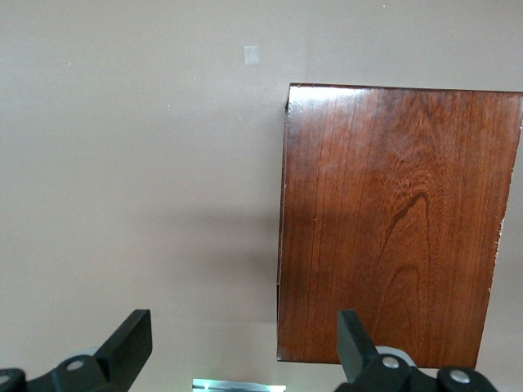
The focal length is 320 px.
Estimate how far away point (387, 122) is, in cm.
34.7
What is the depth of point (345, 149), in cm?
35.3
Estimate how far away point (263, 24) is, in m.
0.52
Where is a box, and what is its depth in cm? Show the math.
Location: (392, 220)
Edges: (280, 221), (500, 231)
Apparent span = sqrt((500 - 280)^2 + (231 - 221)^2) = 220 px
Actual span ≈ 25.7 cm
Depth = focal length * actual span / apparent span = 320 * 25.7 / 220 = 37.4 cm
